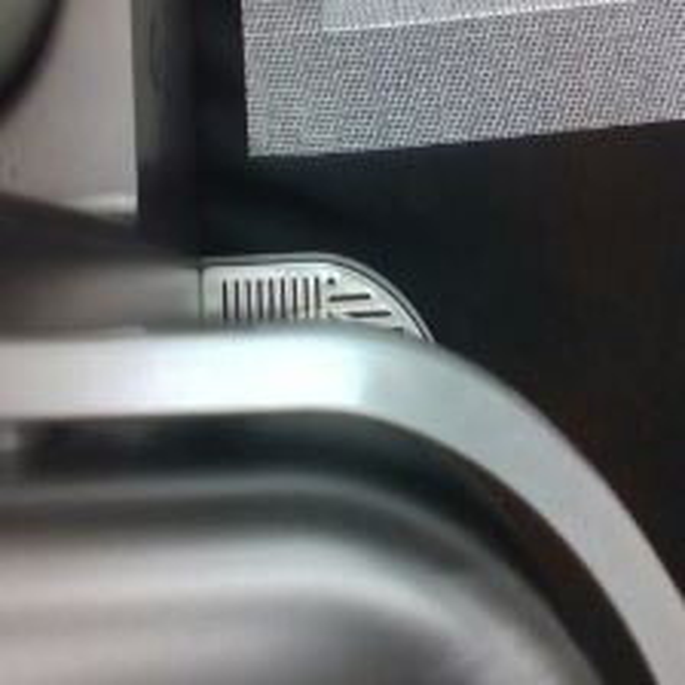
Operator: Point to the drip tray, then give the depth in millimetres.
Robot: column 316, row 298, 367 millimetres
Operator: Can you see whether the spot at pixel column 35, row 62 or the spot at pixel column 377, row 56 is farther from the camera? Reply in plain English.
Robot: Probably the spot at pixel column 377, row 56.
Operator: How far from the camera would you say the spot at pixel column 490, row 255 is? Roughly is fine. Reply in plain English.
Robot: Somewhere near 393 millimetres.
